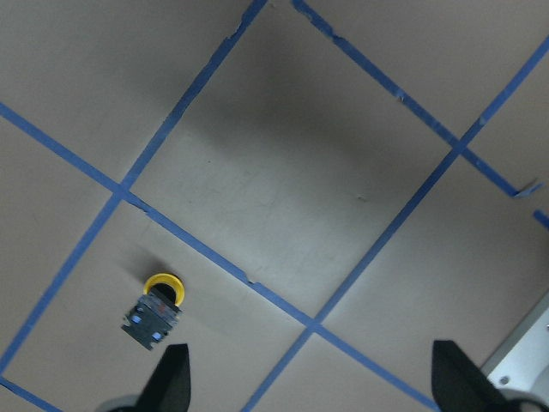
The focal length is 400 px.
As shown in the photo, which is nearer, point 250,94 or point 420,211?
point 250,94

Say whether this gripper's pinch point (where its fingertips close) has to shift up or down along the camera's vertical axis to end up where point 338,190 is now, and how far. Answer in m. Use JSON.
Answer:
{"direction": "up", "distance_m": 0.075}

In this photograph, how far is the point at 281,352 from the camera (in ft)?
1.41

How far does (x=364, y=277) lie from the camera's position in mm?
421

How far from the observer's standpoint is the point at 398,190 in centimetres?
40.5

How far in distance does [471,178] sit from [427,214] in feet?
0.19

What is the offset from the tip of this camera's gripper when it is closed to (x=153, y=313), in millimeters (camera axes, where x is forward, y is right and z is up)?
(173, -115, -31)

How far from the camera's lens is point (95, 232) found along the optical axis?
0.39 meters

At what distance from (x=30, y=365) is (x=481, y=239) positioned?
1.613 feet

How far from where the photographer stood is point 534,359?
0.44 metres

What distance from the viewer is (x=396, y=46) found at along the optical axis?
37.7 cm

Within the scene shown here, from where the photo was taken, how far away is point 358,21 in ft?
1.21

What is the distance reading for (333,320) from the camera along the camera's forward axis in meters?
0.43

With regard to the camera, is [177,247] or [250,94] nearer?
[250,94]

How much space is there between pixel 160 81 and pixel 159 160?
0.239 feet

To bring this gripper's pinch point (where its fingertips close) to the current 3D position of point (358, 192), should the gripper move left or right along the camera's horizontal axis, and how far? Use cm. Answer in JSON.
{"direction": "right", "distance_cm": 7.0}

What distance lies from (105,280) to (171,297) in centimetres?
7.7

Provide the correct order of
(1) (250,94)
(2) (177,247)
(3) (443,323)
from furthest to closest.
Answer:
(3) (443,323), (2) (177,247), (1) (250,94)

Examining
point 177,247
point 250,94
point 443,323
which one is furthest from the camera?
point 443,323

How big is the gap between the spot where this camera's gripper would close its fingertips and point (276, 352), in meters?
0.29

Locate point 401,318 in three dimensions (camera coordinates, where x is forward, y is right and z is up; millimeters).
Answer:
(434, 136, -121)

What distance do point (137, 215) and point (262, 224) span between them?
0.12 meters

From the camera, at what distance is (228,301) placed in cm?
41.5

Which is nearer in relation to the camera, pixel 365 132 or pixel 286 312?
pixel 365 132

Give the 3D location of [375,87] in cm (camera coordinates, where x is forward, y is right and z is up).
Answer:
(38.3, 9.5, 11.5)

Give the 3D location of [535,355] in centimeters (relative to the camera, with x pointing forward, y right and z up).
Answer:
(44.0, 28.8, -16.5)

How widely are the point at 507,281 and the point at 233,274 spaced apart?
0.30m
